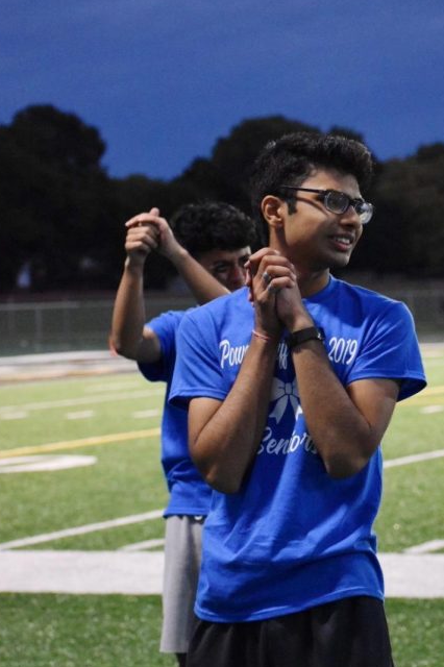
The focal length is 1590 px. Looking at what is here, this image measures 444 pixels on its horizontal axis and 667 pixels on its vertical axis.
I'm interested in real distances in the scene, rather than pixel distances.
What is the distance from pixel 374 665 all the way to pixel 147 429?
667 inches

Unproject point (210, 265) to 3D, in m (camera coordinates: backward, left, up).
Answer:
(-5.28, 0.04, 0.23)

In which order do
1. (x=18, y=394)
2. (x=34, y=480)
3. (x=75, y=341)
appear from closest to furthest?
1. (x=34, y=480)
2. (x=18, y=394)
3. (x=75, y=341)

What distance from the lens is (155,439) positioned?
745 inches

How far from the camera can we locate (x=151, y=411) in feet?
75.5

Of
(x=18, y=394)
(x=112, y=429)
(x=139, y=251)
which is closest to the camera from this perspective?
(x=139, y=251)

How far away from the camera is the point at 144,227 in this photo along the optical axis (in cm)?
479

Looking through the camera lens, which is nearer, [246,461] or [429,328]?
[246,461]

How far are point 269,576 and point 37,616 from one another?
5.53m

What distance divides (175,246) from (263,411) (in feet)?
5.39

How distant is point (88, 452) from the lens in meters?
17.6

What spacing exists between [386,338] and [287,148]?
487 mm

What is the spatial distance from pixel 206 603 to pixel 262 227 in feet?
2.81

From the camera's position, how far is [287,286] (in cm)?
326

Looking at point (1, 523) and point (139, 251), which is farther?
point (1, 523)

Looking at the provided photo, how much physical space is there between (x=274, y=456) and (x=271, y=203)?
563mm

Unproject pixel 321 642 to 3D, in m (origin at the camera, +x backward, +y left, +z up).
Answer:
(-3.22, -0.20, -0.63)

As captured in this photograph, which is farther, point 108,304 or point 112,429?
point 108,304

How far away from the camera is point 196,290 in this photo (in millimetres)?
4919

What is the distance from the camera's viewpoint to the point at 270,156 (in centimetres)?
355

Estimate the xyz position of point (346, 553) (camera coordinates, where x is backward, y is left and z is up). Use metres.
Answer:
(-3.29, -0.26, -0.46)

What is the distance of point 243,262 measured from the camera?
5.30 meters

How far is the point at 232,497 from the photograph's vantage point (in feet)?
11.0
